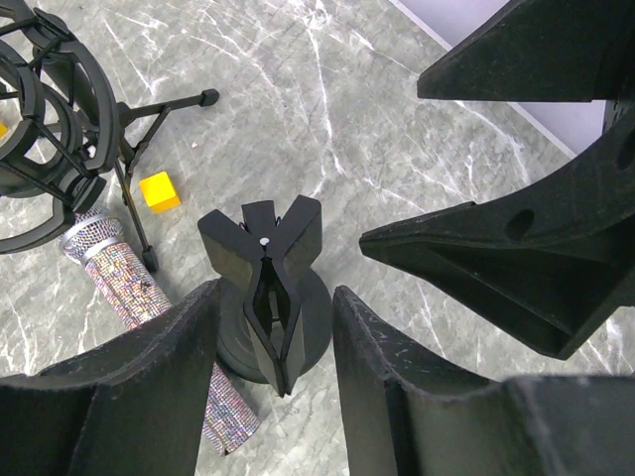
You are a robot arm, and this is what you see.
From the image, the width of the yellow cube at (x=159, y=190) is estimated at 2.7 centimetres.
The actual distance between the copper microphone at (x=139, y=288) and the clip stand at (x=269, y=268) is close to 21.0 centimetres.
